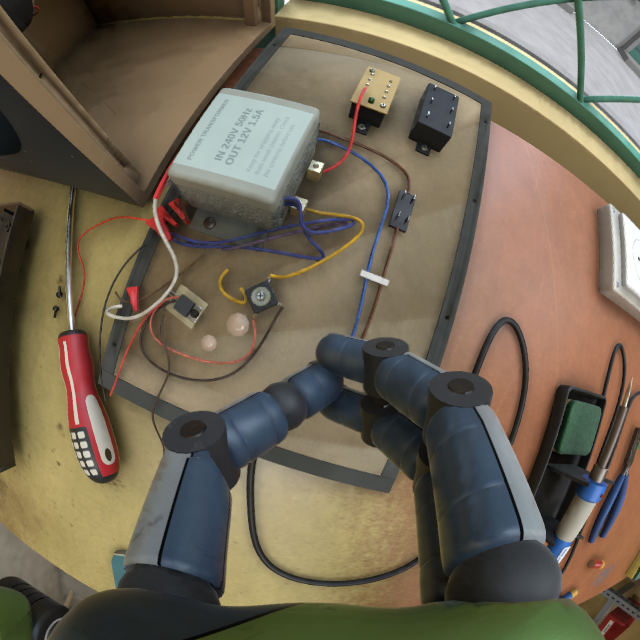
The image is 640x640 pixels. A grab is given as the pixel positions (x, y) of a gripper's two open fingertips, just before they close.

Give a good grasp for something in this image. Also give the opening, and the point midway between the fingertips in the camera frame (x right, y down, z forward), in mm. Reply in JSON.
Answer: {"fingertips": [[64, 409], [127, 390]], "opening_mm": 67, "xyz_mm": [-159, 57, 167]}

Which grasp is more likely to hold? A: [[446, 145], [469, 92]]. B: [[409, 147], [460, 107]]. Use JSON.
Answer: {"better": "B", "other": "finger_hits_object"}

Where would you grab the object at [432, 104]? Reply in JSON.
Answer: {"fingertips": [[401, 109], [459, 136]]}

